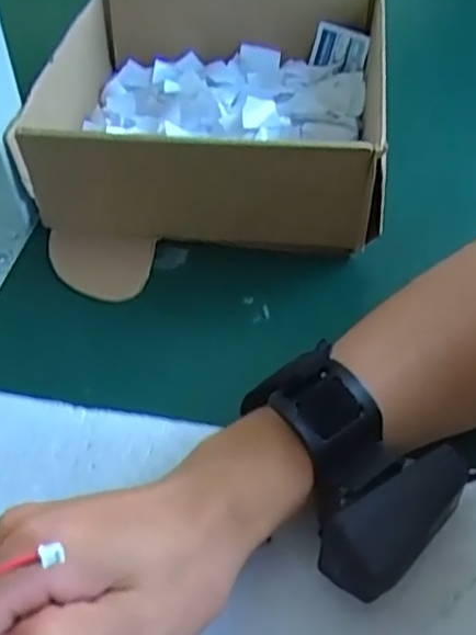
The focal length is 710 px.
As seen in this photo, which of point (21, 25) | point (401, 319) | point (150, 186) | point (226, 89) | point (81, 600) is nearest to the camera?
point (81, 600)

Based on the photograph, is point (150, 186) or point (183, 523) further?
point (150, 186)

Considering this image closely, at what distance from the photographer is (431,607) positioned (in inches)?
10.76

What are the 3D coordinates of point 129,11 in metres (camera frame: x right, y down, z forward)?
(-0.080, -0.226, 0.540)

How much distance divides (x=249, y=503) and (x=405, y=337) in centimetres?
10.3

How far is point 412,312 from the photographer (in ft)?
1.001

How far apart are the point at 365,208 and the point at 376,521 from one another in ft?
0.638

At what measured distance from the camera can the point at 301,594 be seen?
272mm

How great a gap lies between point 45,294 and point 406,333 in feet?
0.704

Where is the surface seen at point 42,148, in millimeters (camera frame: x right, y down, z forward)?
(-107, -92, 391)

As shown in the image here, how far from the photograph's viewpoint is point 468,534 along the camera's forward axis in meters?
0.299

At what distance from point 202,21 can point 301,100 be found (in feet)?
0.360

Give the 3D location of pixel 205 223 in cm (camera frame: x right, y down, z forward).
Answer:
(-1.9, -5.5, 42.2)

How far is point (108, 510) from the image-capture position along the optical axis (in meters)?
0.234

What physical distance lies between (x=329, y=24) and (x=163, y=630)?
0.442 m

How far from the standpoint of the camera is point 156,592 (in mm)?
217

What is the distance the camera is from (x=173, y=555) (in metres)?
0.229

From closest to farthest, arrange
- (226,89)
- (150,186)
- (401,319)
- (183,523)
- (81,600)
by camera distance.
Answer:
(81,600)
(183,523)
(401,319)
(150,186)
(226,89)

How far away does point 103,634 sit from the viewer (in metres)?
0.204

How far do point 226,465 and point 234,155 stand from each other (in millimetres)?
185

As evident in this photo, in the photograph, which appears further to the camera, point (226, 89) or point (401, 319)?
point (226, 89)

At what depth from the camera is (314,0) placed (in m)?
0.540

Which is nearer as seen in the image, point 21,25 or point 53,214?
point 53,214
